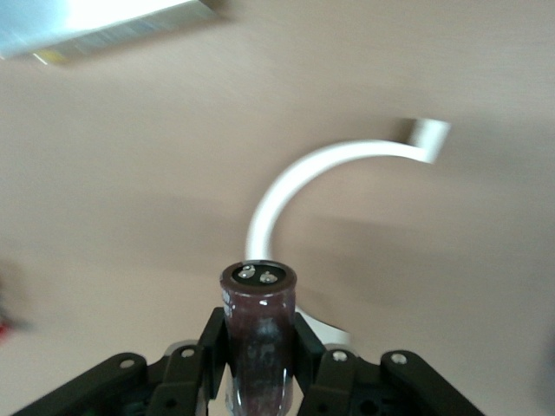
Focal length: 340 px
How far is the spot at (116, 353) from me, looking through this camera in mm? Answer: 315 mm.
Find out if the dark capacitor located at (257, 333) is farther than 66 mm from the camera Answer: Yes.
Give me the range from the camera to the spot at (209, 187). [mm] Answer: 248 mm.
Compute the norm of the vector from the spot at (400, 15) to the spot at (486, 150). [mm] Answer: 101 mm.
